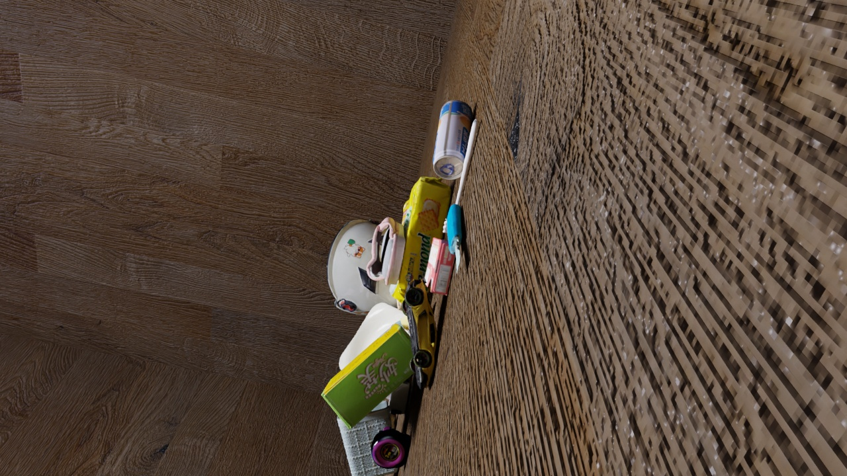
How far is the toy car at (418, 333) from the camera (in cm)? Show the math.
Edge pixels: (413, 280), (430, 386)
Physical size ≈ 15.1 cm
Size in pixels = √((430 − 413)² + (386 − 280)²) = 107 px
Focal length ≈ 610 px
Distance = focal length × physical size / size in pixels = 610 × 15.1 / 107 = 86.1 cm
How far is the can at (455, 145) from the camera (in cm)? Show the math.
Edge pixels: (459, 100), (443, 179)
Physical size ≈ 12.7 cm
Size in pixels = √((459 − 443)² + (179 − 100)²) = 81 px
Distance = focal length × physical size / size in pixels = 610 × 12.7 / 81 = 95.6 cm
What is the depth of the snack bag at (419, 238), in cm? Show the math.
Edge pixels: (430, 177), (401, 302)
Physical size ≈ 23.8 cm
Size in pixels = √((430 − 401)² + (302 − 177)²) = 128 px
Distance = focal length × physical size / size in pixels = 610 × 23.8 / 128 = 113.4 cm
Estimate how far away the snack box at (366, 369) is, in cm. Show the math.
Edge pixels: (332, 409), (410, 341)
Physical size ≈ 17.0 cm
Size in pixels = √((410 − 332)² + (409 − 341)²) = 103 px
Distance = focal length × physical size / size in pixels = 610 × 17.0 / 103 = 100.7 cm
